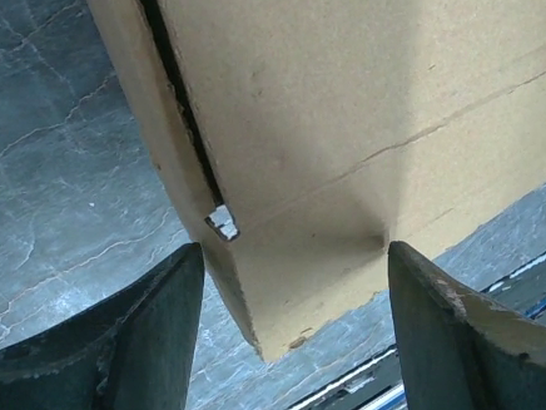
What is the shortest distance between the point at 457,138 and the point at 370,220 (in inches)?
1.41

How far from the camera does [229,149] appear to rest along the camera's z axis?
0.101 m

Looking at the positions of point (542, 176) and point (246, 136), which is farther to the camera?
point (542, 176)

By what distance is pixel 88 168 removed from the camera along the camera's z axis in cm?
16.1

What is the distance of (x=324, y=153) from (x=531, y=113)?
0.272 feet

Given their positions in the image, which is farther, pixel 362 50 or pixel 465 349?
pixel 362 50

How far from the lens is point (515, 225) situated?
0.313m

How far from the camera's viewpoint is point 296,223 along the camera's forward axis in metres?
0.122

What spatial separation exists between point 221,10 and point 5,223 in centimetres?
11.1

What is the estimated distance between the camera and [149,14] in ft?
0.270

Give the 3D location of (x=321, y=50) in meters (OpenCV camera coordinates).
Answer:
(0.010, -0.032, 0.100)

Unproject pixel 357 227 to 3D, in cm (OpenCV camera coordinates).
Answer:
(2.4, 0.6, 13.6)

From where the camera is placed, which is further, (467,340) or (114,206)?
(114,206)

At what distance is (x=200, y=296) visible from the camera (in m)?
0.144

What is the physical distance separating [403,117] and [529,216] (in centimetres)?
23.9

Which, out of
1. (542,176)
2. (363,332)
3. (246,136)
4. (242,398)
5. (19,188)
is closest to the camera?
(246,136)

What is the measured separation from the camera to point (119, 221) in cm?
17.6

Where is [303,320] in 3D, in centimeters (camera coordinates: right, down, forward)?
(0.9, 3.4, 14.7)

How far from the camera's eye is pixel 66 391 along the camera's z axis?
6.4 centimetres

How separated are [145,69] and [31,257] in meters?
0.107

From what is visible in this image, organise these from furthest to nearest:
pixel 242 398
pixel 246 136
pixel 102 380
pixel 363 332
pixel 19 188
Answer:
pixel 363 332 → pixel 242 398 → pixel 19 188 → pixel 246 136 → pixel 102 380

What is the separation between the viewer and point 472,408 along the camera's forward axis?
75 mm

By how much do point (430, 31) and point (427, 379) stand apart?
0.078 metres
